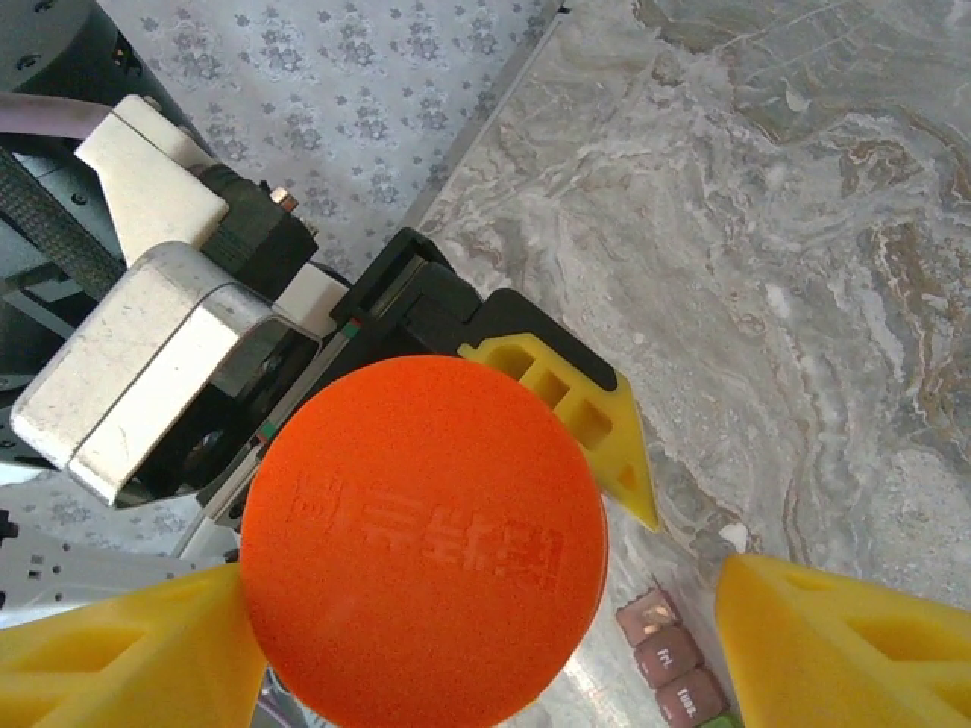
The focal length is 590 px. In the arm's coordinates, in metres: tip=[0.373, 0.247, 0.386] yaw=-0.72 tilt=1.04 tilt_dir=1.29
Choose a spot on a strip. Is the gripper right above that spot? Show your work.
Strip: at (668, 662)
Going straight down, the gripper lands at: (494, 588)
Error right in the image ≈ -0.109 m (measured parallel to the ground, though from here the point appears right of the landing spot)
Error up in the image ≈ -0.017 m
Image right, in the arm's axes = (cos(yaw), sin(yaw)) = (cos(-0.72), sin(-0.72)) = (0.752, -0.659)
Image up, in the arm's axes = (-sin(yaw), cos(yaw)) = (0.659, 0.752)
Move = error right × image right + error up × image up = -0.109 × (0.752, -0.659) + (-0.017) × (0.659, 0.752) = (-0.093, 0.059) m
Goal = tip + move = (0.373, 0.247) + (-0.093, 0.059) = (0.280, 0.306) m
Distance to move = √((-0.093)² + 0.059²) = 0.110 m
Lined up (within 0.02 m)? 0.110 ≥ 0.02, so no
